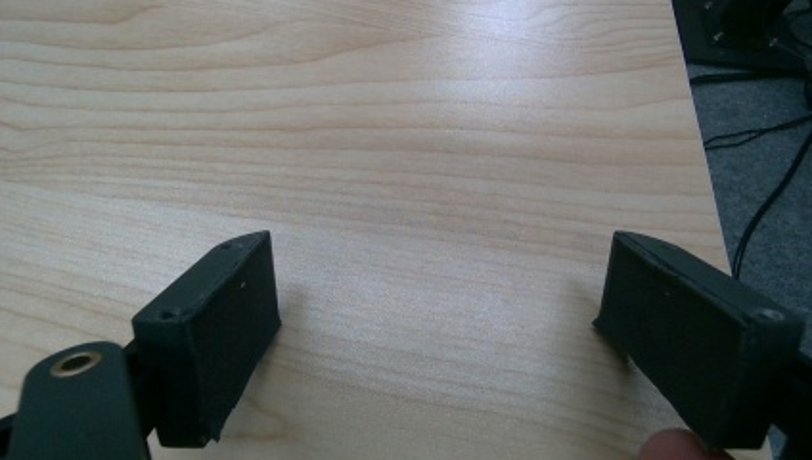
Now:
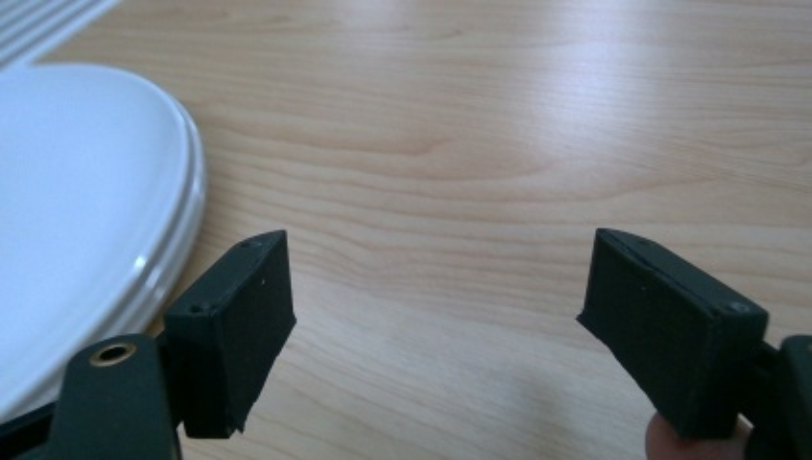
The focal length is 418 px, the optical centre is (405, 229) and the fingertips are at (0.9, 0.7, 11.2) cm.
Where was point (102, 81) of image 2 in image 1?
out of view
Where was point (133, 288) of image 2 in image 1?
out of view
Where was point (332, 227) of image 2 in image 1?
out of view
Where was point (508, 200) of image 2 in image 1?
[207, 67]
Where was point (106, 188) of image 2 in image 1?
out of view
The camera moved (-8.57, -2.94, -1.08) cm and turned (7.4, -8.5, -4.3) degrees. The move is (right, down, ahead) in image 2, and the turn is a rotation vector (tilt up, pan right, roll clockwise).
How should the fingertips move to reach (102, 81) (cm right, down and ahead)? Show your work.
In image 1: out of view, so can't triangulate
Estimated depth ≈ 20.5 cm
Right of the camera ≈ -15.0 cm
Down from the camera ≈ -7.4 cm
Offset = (right, down, depth) − fingertips = (-15.0, -7.4, 20.5) − (0.9, 0.7, 11.2) = (-15.9, -8.1, 9.3) cm
If I closed now, would that point be between the fingertips? no
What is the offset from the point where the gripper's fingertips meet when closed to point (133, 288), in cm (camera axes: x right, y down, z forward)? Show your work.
In image 1: out of view, so can't triangulate
Estimated depth ≈ 13.1 cm
Right of the camera = (x − centre x) × depth ÷ focal length = (133 − 405) × 13.1 ÷ 418 = -8.5 cm
Down from the camera = (y − centre y) × depth ÷ focal length = (288 − 229) × 13.1 ÷ 418 = 1.8 cm
Offset = (right, down, depth) − fingertips = (-8.5, 1.8, 13.1) − (0.9, 0.7, 11.2) = (-9.4, 1.1, 1.9) cm
If I closed now, would that point be between the fingertips? no
